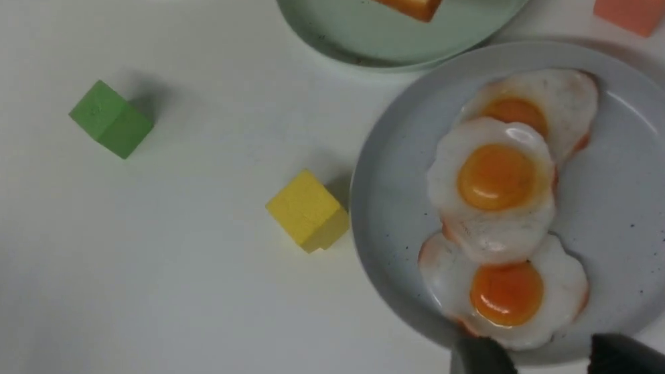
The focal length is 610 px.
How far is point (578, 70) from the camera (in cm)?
34.8
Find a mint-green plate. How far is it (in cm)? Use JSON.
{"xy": [347, 26], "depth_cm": 41.6}
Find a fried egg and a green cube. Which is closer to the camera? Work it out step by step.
Fried egg: pixel (514, 303), depth ~ 32.5 cm
Green cube: pixel (103, 113), depth ~ 42.0 cm
Comparison: 32.5 < 42.0
Answer: fried egg
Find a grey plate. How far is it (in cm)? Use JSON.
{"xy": [633, 222], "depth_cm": 32.6}
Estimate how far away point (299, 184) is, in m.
0.358
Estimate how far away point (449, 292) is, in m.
0.342
